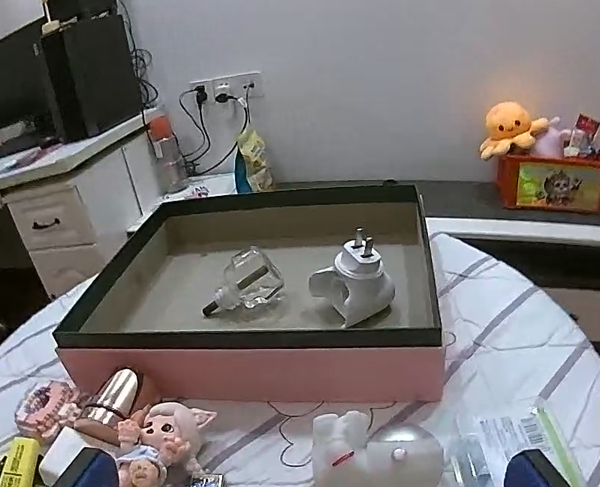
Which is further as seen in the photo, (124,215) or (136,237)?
(124,215)

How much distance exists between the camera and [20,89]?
1460 mm

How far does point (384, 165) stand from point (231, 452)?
1330 millimetres

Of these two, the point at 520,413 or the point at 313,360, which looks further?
the point at 313,360

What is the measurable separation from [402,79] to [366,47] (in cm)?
14.9

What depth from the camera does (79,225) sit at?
1.21 m

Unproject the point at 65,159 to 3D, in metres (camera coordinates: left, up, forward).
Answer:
(0.624, 0.247, 1.125)

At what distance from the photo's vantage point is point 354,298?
344 mm

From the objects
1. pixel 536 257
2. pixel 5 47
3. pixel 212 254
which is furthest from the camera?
pixel 5 47

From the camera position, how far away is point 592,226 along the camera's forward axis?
1.10m

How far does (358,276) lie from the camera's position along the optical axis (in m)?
0.34

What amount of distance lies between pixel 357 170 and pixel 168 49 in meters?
0.78

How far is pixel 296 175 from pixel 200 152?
0.35 m

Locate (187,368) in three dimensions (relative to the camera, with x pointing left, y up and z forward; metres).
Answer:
(0.078, -0.084, 0.302)

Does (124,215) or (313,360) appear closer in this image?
(313,360)

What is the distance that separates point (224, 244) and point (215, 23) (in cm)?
116.4

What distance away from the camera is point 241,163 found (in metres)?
1.40

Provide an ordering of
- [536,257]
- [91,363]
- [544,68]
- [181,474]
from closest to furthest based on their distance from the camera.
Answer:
[181,474], [91,363], [536,257], [544,68]

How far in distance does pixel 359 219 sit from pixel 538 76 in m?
1.13

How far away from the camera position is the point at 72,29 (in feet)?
3.80

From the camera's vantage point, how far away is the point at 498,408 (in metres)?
0.27

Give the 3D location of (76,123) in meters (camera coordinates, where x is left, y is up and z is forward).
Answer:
(0.680, 0.393, 1.280)

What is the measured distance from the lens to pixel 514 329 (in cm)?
33.0
